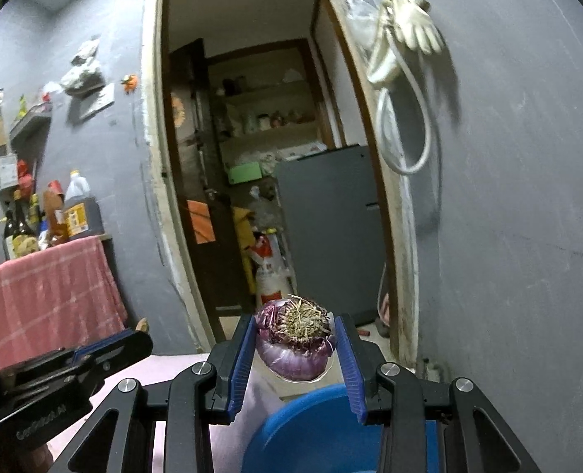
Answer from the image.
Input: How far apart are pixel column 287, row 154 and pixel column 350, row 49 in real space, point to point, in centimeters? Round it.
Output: My estimate is 127cm.
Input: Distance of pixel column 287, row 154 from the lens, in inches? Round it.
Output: That's 76in.
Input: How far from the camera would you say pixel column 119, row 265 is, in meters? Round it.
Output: Approximately 0.72m.
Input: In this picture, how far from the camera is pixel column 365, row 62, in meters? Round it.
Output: 0.65m from the camera.
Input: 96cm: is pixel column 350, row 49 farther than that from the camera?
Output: No.
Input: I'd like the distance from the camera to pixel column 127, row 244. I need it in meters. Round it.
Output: Roughly 0.71m from the viewpoint.
